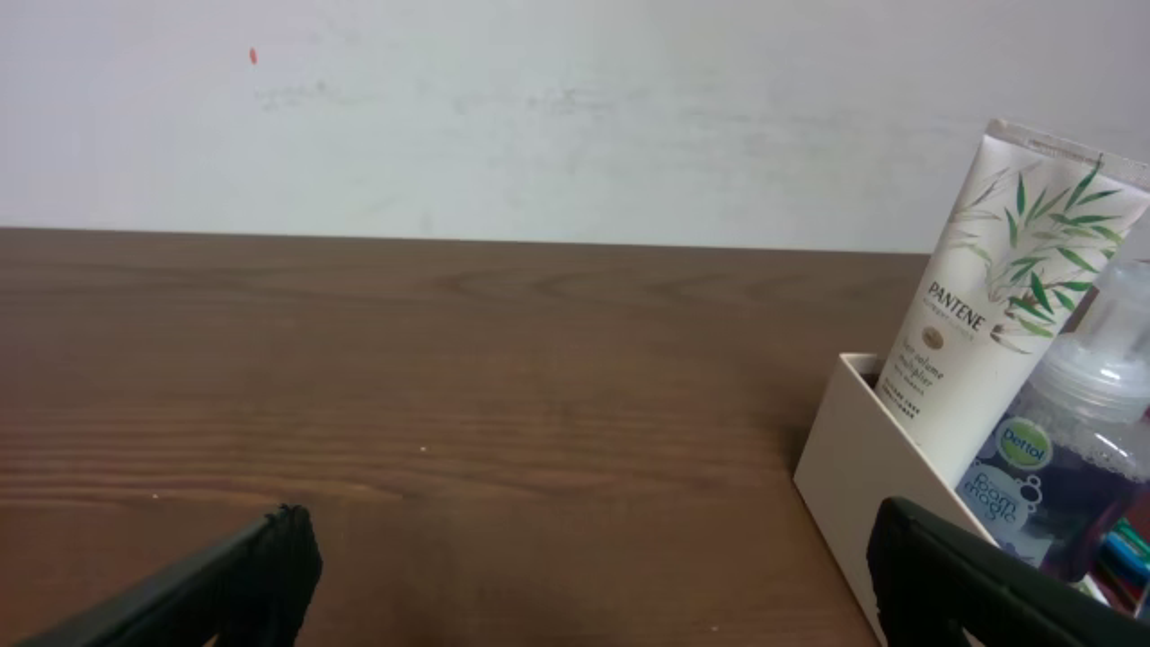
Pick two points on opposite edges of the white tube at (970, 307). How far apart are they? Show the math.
True size: about 12.6 cm
Endpoints: (895, 417), (1081, 148)
Size in pixels = sqrt((1081 - 895)^2 + (417 - 148)^2) = 327 px
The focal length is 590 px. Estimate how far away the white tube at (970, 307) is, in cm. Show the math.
Distance = focal length * true size / size in pixels = 590 * 12.6 / 327 = 22.7 cm
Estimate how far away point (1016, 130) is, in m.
0.232
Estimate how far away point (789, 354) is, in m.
0.470
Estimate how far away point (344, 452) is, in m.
0.339
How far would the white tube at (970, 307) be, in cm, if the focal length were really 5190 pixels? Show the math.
Distance = focal length * true size / size in pixels = 5190 * 12.6 / 327 = 200.0 cm
